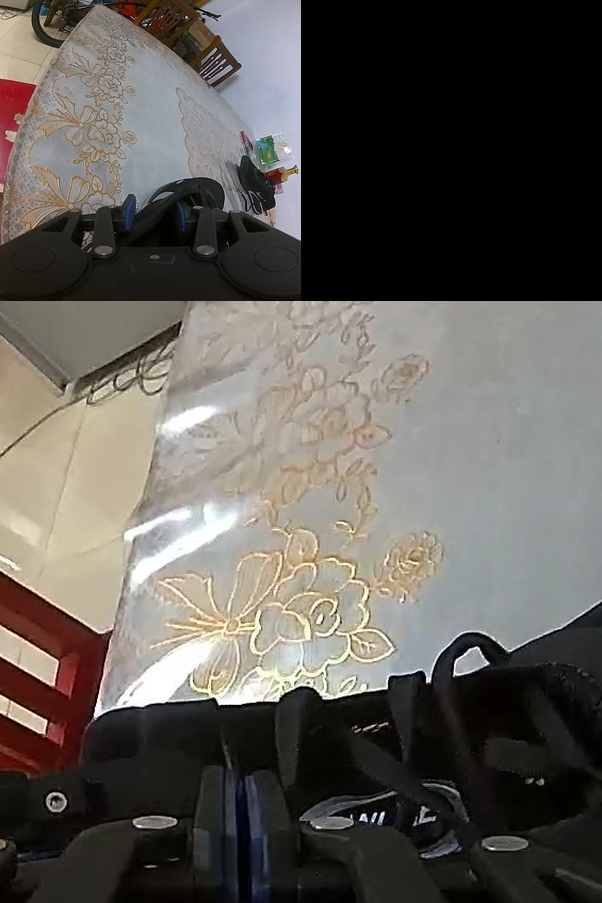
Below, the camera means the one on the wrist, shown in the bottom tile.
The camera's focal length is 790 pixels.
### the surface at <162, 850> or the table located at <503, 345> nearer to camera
the surface at <162, 850>

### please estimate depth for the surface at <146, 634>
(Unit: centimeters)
40.1 cm

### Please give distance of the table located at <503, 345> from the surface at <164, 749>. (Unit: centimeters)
27.3 cm

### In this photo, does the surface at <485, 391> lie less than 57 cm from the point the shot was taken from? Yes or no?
yes

